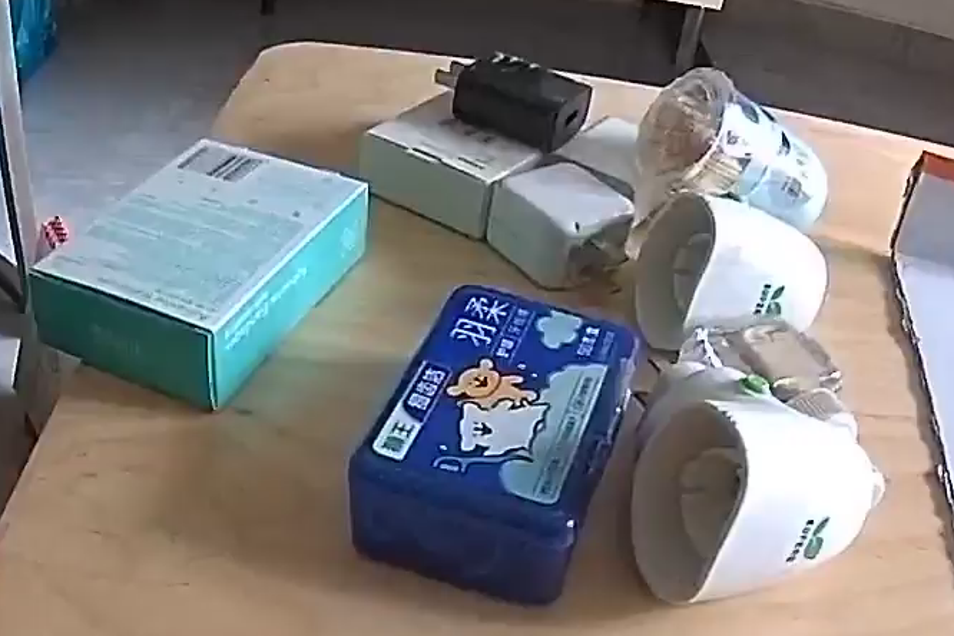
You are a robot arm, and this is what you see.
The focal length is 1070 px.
### The blue floss box at (474, 477) is fixed in place; which horizontal direction should the white cup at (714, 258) be shifted to reach it?
left

### To bring the white cup to the white box at (427, 161), is the motion to the right or to the left in the image?
left

### Is the blue floss box at (474, 477) thinner than 3 cm across?
no

### Given a maximum jaw aperture of 2 cm, is the white cup too wide to be grasped between the jaws?
yes

### Vertical direction only, in the image: which way is the blue floss box at (474, 477) from the white box at (427, 161), up or down?
down

